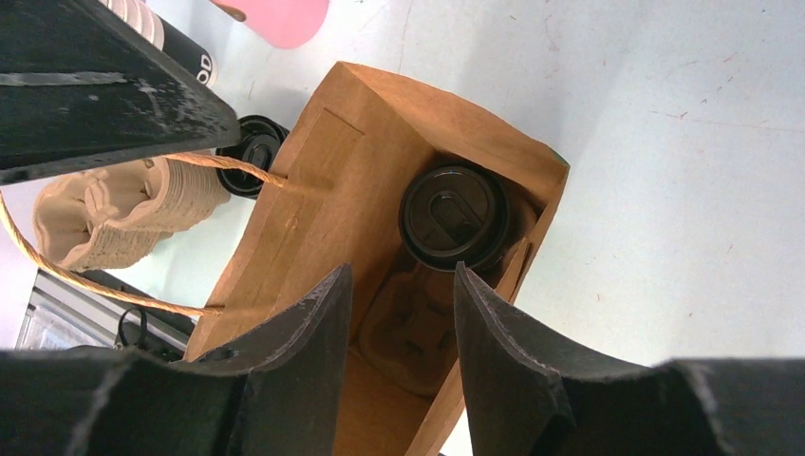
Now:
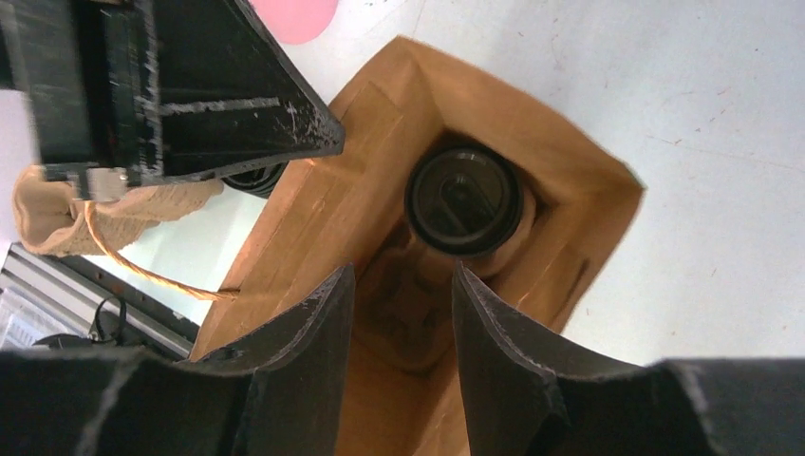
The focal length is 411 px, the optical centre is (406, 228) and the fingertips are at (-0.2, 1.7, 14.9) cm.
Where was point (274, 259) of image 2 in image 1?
[256, 276]
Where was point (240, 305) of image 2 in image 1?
[226, 320]
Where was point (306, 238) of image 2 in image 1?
[284, 255]
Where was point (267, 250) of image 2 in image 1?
[247, 268]
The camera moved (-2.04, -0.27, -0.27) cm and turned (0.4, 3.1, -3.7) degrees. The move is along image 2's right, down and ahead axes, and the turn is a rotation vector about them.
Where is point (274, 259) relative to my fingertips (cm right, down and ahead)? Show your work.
Same point in image 1: (256, 276)
Lens distortion: small
Corrected for the turn = (256, 276) rotated by (-0.4, -3.1, 3.7) degrees = (227, 269)
Parallax in x = 227 - 274 = -47 px
Pixels from centre = 227 - 406 = -179 px
Depth = (focal length · move right - pixels from centre · move ahead) / parallax = (411 · (-2.04) - (-179) · (-0.27)) / (-47) = (-838.44 - 48.33) / (-47) = -886.77 / (-47) = 18.9 cm
Right of the camera = (x - centre x) · depth / focal length = (274 - 406) · 18.9 / 411 = -6.1 cm
Down from the camera = (y - centre y) · depth / focal length = (259 - 228) · 18.9 / 411 = 1.4 cm
Offset = (right, down, depth) - fingertips = (-6.1, 1.4, 18.9) - (-0.2, 1.7, 14.9) = (-5.9, -0.3, 4.0) cm
Between the fingers? no
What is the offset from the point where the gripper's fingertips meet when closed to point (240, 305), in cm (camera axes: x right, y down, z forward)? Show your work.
Same point in image 1: (226, 320)
Lens distortion: small
Corrected for the turn = (226, 320) rotated by (-0.4, -3.1, 3.7) degrees = (193, 313)
Parallax in x = 193 - 240 = -47 px
Pixels from centre = 193 - 406 = -213 px
Depth = (focal length · move right - pixels from centre · move ahead) / parallax = (411 · (-2.04) - (-213) · (-0.27)) / (-47) = (-838.44 - 57.51) / (-47) = -895.95 / (-47) = 19.1 cm
Right of the camera = (x - centre x) · depth / focal length = (240 - 406) · 19.1 / 411 = -7.7 cm
Down from the camera = (y - centre y) · depth / focal length = (305 - 228) · 19.1 / 411 = 3.6 cm
Offset = (right, down, depth) - fingertips = (-7.7, 3.6, 19.1) - (-0.2, 1.7, 14.9) = (-7.5, 1.9, 4.2) cm
Between the fingers? no
